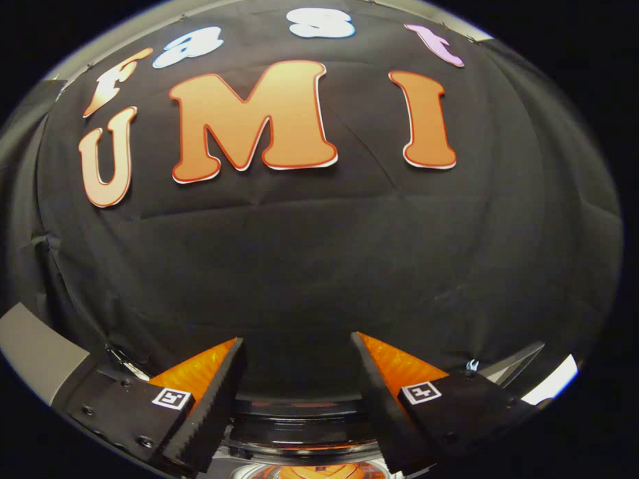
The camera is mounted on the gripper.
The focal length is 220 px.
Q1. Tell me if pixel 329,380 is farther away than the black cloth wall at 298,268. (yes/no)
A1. Yes.

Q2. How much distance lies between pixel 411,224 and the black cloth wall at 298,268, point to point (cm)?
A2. Roughly 29.1 cm.

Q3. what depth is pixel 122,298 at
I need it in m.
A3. Roughly 0.518 m.

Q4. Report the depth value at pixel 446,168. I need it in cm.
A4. Roughly 45.0 cm.

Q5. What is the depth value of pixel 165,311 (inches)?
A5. Roughly 20.9 in.

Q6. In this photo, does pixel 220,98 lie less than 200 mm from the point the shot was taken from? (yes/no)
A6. No.

